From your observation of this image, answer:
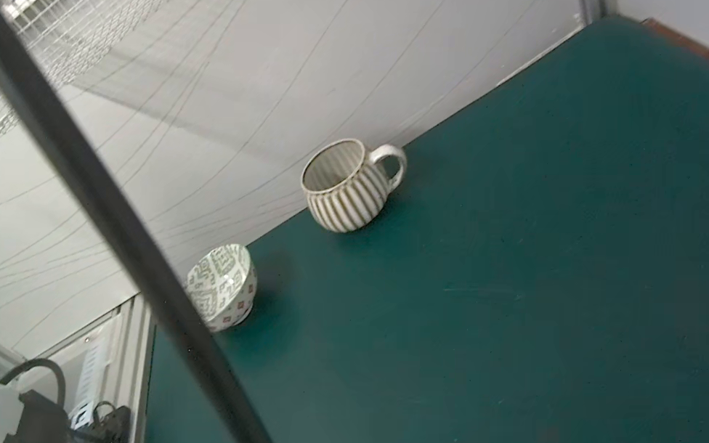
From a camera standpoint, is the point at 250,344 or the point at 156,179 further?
the point at 156,179

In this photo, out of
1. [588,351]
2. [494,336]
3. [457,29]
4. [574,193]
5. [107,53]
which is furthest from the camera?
[457,29]

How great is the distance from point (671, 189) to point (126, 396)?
0.66 meters

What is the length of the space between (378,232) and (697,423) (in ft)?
1.16

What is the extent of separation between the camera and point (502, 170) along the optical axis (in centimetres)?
59.6

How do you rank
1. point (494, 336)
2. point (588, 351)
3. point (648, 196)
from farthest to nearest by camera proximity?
1. point (648, 196)
2. point (494, 336)
3. point (588, 351)

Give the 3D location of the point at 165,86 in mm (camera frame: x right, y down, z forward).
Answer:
(-244, -160, 617)

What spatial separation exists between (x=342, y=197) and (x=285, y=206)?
18.1cm

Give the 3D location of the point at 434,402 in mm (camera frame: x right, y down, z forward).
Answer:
(69, 151, 435)

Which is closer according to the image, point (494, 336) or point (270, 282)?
point (494, 336)

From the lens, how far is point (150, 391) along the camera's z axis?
61.7 cm

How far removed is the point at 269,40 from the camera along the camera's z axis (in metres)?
0.62

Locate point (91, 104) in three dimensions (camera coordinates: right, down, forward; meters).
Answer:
(-0.338, -0.140, 0.604)

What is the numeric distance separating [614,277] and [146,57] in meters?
0.55

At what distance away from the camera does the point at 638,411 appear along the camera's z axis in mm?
367

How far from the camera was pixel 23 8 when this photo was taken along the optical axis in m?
0.51

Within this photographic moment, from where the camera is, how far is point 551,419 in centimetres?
38.6

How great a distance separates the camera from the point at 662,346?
39.2cm

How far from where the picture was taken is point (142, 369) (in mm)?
648

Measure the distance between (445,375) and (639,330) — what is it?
6.02 inches

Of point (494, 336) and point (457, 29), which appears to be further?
point (457, 29)

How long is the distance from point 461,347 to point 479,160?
245mm

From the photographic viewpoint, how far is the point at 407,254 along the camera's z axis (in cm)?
57.2
